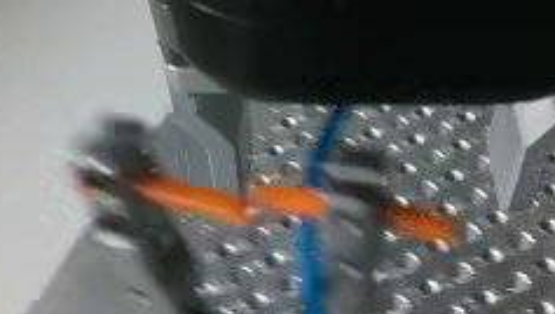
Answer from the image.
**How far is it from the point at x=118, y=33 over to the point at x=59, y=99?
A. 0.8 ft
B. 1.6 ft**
A

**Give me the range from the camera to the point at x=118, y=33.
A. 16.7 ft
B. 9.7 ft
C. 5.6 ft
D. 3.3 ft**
C

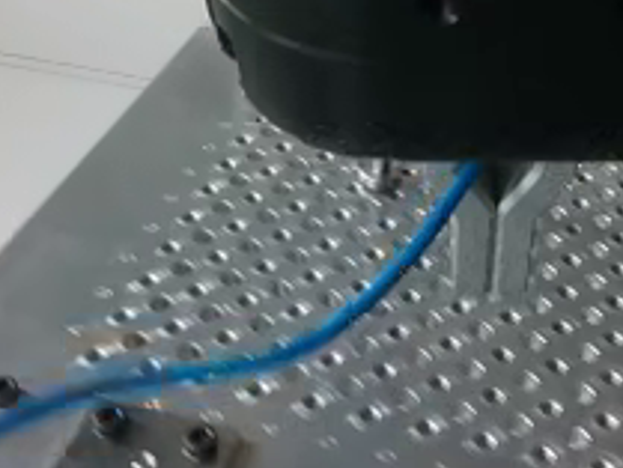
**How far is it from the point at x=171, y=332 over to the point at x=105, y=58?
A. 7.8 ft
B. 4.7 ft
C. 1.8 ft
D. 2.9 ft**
B

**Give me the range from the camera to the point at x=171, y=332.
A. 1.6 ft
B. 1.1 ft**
B

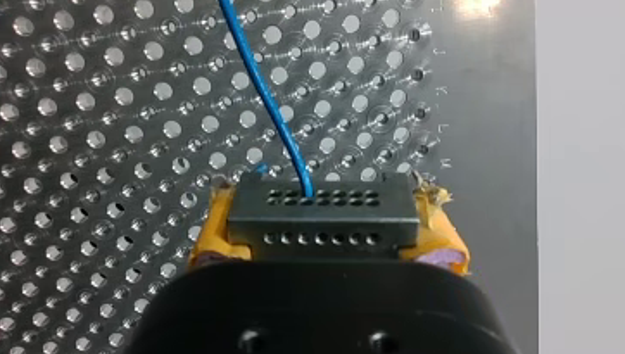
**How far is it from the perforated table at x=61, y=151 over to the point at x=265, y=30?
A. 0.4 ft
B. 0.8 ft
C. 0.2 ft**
A

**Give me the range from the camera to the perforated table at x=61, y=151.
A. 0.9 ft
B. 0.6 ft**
A

